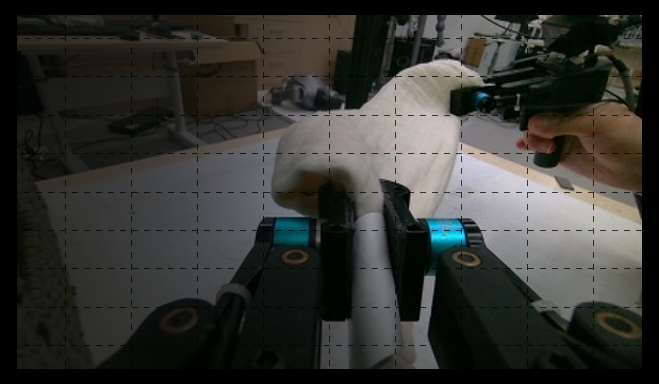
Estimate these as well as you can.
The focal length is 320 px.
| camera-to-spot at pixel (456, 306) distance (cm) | 6.4 |
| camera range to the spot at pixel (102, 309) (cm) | 24.5 |
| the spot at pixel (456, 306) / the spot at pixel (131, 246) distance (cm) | 32.6 |
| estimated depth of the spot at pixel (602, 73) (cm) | 26.7 |
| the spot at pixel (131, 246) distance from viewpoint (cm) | 30.6 |
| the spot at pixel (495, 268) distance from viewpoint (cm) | 6.7 |
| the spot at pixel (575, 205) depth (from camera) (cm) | 46.6 |
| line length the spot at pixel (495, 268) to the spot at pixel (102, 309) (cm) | 28.6 |
